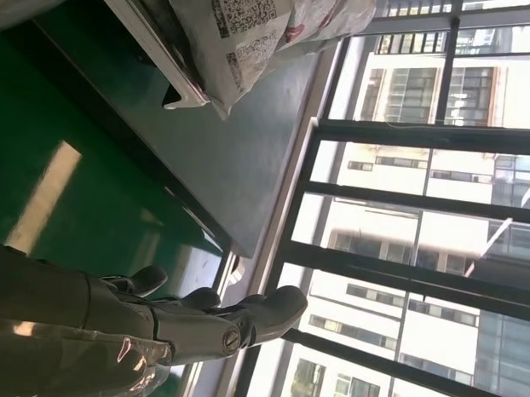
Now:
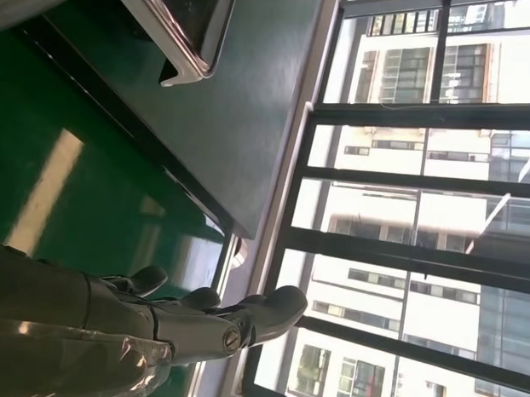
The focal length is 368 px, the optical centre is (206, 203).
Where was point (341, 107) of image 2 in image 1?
[346, 124]
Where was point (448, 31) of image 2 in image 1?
[456, 53]
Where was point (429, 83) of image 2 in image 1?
[434, 102]
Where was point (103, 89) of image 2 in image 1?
[106, 109]
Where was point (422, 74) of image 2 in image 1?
[428, 93]
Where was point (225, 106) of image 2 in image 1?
[228, 125]
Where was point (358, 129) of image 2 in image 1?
[362, 145]
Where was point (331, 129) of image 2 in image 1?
[336, 144]
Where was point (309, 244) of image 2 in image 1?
[308, 259]
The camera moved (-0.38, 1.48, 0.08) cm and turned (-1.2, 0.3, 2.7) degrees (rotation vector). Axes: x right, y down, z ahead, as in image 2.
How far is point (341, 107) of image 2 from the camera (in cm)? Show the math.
Same point in image 1: (346, 124)
Lens distortion: small
Corrected for the turn = (346, 124) rotated by (1.2, -0.3, -2.7) degrees = (340, 110)
Shift in y = 110 − 107 = 3 px, too small to triangulate
Depth ≈ 353.3 cm
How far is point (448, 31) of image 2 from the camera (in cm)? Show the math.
Same point in image 1: (456, 53)
Lens distortion: small
Corrected for the turn = (456, 53) rotated by (1.2, -0.3, -2.7) degrees = (448, 33)
Shift in y = 33 − 31 = 2 px, too small to triangulate
Depth ≈ 356.6 cm
